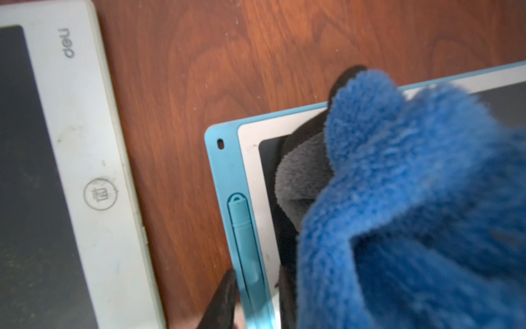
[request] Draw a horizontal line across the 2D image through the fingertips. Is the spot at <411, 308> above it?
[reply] no
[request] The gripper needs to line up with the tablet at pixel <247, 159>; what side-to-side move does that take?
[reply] left by 0.6 centimeters
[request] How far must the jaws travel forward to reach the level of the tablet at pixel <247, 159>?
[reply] 2.3 centimeters
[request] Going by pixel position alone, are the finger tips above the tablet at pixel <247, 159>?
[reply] no
